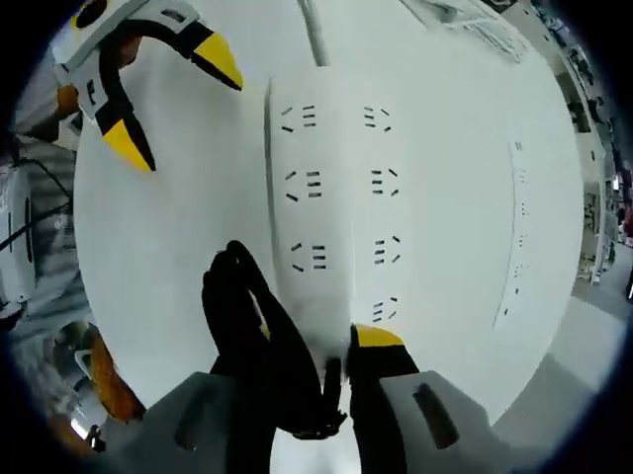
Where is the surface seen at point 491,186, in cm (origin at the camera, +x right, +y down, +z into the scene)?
(20.1, -5.8, 17.1)

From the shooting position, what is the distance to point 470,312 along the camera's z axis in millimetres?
195

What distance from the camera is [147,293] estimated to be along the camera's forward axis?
164mm

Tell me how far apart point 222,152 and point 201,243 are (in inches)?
3.12

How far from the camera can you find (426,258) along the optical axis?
175 mm

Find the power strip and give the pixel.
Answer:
(331, 178)

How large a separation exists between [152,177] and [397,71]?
0.259m

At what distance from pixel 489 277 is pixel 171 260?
352 millimetres

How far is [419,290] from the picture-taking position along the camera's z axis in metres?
0.181

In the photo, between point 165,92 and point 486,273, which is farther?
point 486,273

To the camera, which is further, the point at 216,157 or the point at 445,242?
the point at 445,242

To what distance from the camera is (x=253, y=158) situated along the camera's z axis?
0.154 metres

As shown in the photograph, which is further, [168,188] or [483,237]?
[483,237]

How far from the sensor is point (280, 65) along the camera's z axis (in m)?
0.142

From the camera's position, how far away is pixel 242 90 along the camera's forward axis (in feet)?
0.472

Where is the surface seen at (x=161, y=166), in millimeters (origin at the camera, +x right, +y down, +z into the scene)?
(-143, -66, 148)

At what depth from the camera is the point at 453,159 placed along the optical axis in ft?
0.538

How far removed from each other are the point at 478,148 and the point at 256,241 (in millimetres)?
249
